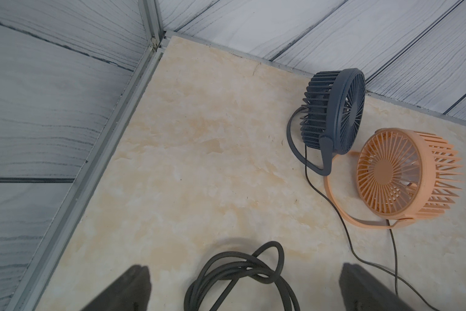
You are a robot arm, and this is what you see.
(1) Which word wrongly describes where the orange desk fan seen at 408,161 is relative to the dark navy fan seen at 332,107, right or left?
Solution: Left.
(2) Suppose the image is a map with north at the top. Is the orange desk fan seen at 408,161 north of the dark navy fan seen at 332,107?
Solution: No.
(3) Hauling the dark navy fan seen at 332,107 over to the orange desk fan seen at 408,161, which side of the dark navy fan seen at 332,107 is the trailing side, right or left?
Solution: Left.
